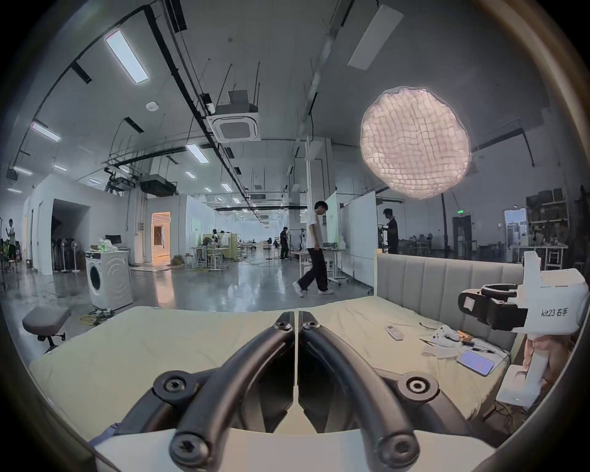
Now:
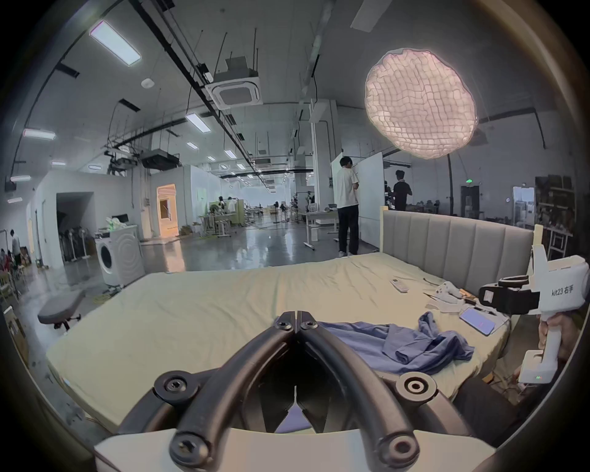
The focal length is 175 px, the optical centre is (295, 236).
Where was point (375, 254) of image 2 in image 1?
[369, 298]
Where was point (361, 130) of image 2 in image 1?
[355, 168]
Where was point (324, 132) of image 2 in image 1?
[319, 170]
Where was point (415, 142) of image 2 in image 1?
[409, 183]
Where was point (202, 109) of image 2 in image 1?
[202, 140]
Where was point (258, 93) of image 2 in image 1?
[256, 129]
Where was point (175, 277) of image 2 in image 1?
[165, 314]
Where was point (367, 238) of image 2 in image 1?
[360, 277]
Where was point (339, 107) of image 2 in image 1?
[334, 145]
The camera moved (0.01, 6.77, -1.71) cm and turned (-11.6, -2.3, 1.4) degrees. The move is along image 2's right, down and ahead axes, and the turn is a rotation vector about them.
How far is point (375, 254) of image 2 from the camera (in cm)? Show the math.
In image 1: (369, 298)
Lens distortion: too large to triangulate
Depth: about 131.3 cm
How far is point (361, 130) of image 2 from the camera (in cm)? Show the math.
In image 1: (355, 168)
Lens distortion: too large to triangulate
Depth: about 624.2 cm
